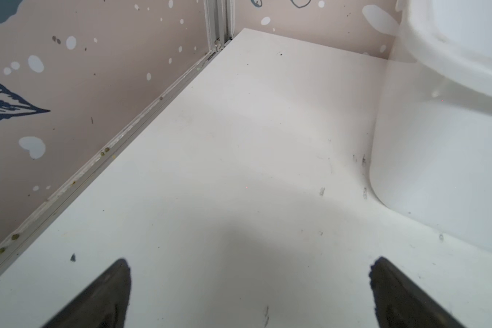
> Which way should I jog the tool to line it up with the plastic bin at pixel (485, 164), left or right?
right
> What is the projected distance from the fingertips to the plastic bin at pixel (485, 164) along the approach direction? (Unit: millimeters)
47 mm
